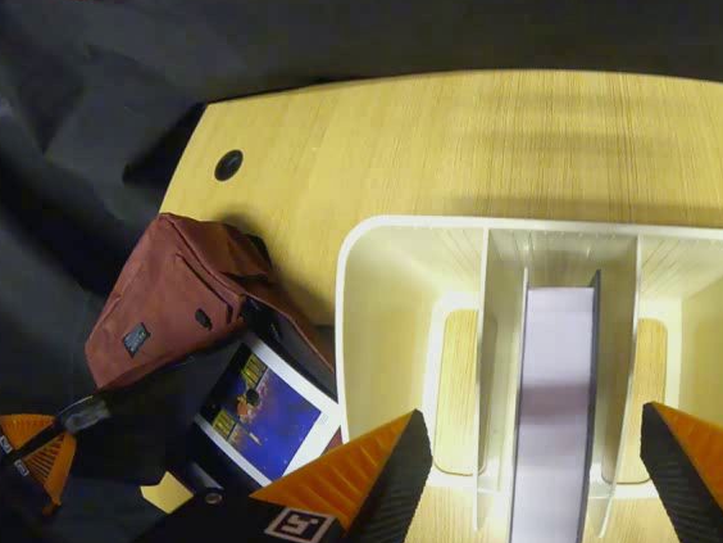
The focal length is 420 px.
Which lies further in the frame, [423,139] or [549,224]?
[423,139]

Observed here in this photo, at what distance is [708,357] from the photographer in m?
0.23

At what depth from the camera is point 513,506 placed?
13.7 cm

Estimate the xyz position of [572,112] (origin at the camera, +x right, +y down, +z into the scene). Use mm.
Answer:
(228, -210, 395)

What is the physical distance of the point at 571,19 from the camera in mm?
280

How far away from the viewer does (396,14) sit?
333mm

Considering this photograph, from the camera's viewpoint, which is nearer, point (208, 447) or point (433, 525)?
point (433, 525)

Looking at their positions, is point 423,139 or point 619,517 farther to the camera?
point 423,139

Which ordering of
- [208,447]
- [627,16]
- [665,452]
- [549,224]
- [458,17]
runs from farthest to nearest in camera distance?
[208,447] > [458,17] > [627,16] > [549,224] > [665,452]

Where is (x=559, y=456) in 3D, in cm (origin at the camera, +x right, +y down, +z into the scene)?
(7.0, 8.5, 13.5)

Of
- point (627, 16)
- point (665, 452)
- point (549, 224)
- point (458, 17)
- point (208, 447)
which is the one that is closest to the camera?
point (665, 452)

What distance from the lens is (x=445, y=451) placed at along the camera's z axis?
0.36 metres

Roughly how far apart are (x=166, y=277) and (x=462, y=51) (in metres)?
0.42

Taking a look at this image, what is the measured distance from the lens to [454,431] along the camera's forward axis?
0.36 m

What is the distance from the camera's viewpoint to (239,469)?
1.276 ft

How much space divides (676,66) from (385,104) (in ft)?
1.20

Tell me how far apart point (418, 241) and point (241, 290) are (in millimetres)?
199

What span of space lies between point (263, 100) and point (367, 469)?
0.65 metres

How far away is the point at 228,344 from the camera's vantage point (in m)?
0.40

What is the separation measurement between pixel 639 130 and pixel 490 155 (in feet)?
0.58

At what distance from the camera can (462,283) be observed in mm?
342

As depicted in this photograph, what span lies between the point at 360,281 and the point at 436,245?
0.182ft

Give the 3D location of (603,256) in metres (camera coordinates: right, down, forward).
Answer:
(0.139, -0.009, 0.210)
